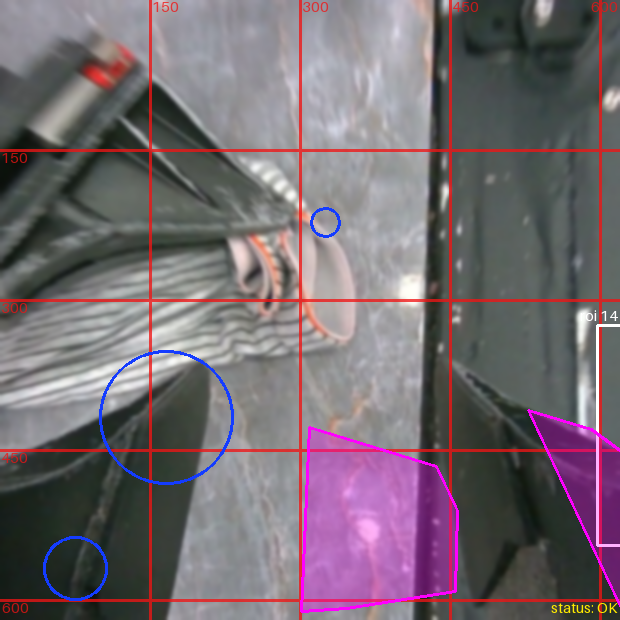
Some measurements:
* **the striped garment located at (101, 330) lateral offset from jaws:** Left: 11 cm
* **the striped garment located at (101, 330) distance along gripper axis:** 7 cm
